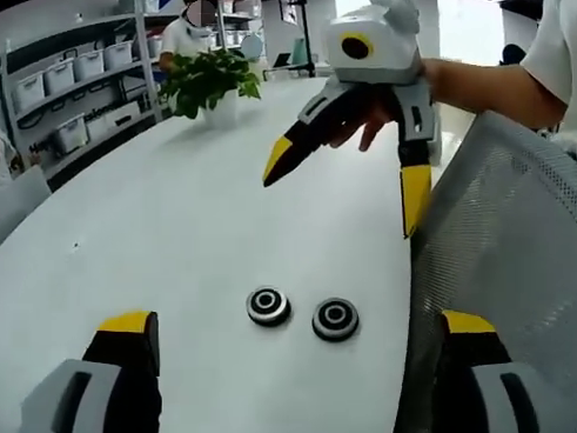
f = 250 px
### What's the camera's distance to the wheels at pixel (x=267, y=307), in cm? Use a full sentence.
The wheels at pixel (x=267, y=307) lies at roughly 23.4 cm from the camera.

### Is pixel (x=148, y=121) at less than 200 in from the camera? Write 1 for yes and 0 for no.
1

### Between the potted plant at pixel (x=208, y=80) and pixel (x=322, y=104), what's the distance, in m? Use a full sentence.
Measured in 3D, the distance from the potted plant at pixel (x=208, y=80) to pixel (x=322, y=104) is 0.666 m.

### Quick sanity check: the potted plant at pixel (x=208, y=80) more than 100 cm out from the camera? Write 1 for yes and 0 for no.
0

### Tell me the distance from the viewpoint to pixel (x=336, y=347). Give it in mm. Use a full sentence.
The estimated depth of pixel (x=336, y=347) from the camera is 208 mm.

